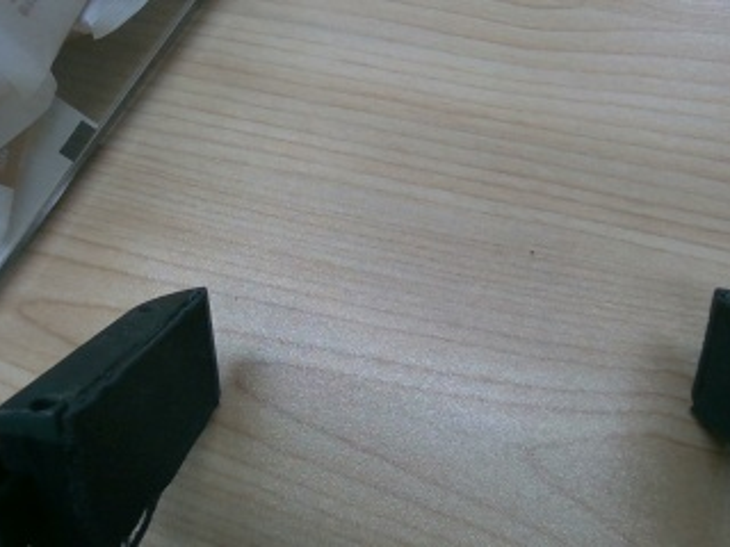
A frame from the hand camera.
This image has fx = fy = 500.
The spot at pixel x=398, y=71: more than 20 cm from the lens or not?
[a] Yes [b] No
b
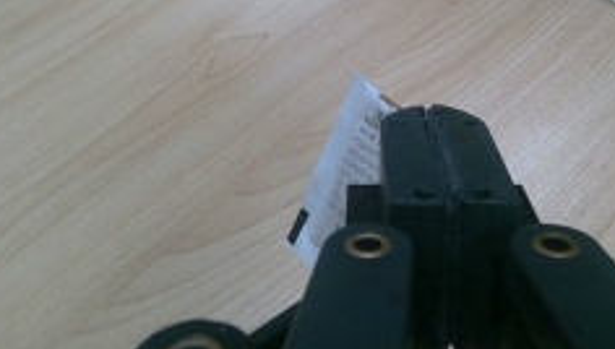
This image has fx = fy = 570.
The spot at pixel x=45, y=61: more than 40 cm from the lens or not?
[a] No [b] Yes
a
